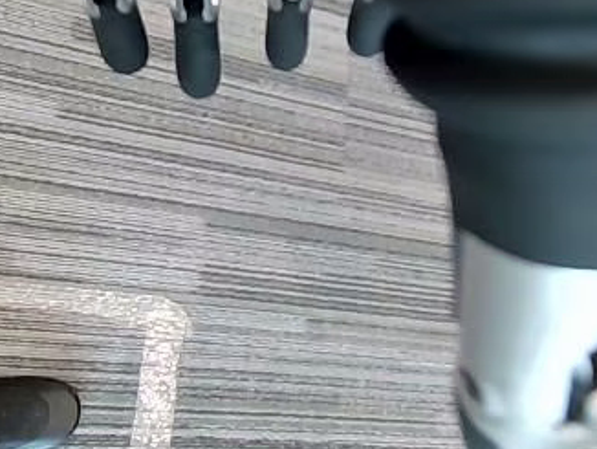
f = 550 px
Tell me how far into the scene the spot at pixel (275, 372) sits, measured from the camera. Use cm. Looks like 62.0 cm.
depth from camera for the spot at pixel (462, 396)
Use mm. 101 mm.
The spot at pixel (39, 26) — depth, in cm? I'd estimate 56.7 cm.
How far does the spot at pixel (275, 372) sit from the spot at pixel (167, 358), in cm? approx 12.1 cm
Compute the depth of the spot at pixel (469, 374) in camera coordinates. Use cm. Close to 8.2 cm.
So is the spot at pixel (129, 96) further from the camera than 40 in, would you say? no
